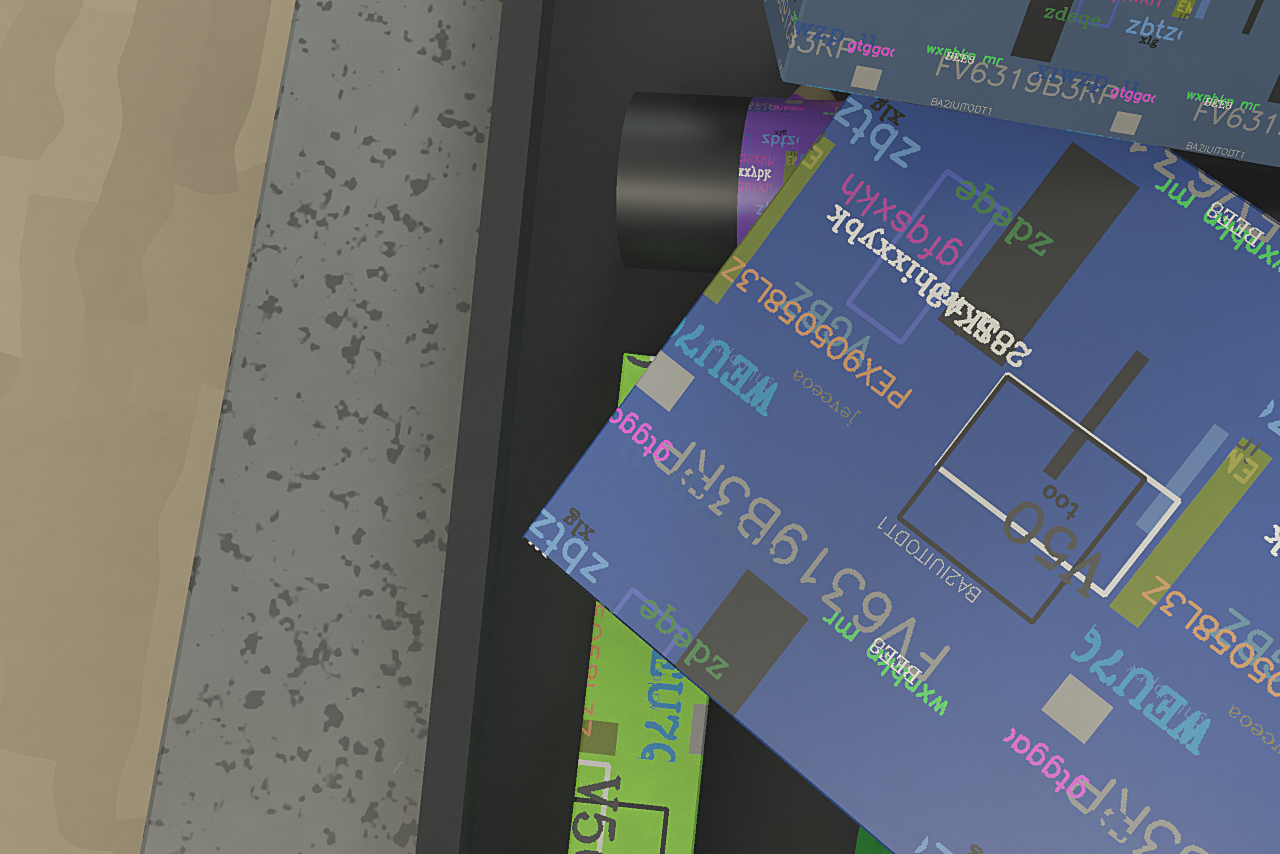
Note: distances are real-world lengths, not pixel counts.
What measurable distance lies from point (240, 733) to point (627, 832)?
0.477 ft

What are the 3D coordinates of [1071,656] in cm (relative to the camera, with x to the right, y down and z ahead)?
(12.0, 6.4, 54.8)

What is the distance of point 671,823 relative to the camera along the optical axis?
63.3 cm

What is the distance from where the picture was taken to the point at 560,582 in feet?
2.267

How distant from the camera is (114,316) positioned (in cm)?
160.6

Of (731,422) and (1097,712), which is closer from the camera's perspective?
(1097,712)

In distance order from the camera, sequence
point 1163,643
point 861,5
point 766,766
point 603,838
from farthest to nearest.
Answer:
1. point 766,766
2. point 603,838
3. point 1163,643
4. point 861,5

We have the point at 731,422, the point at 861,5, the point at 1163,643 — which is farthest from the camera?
the point at 731,422

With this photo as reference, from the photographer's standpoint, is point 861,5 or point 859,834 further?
point 859,834

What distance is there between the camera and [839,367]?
1.895 ft

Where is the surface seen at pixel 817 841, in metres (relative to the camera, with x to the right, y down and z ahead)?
(0.061, 0.143, 0.678)

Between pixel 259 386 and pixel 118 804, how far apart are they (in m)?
0.933

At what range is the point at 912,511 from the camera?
1.859ft

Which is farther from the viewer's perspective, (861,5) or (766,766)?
(766,766)

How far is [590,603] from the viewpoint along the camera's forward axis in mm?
690

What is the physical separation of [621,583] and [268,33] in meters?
1.164

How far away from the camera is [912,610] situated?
0.564m

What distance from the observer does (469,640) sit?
2.018 ft

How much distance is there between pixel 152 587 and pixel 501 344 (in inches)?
39.81

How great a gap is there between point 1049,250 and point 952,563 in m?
0.093

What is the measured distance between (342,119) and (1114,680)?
0.350 m

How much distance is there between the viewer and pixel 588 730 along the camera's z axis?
638 mm

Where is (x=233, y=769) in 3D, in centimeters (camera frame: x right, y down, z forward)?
(-14.0, 11.8, 68.0)
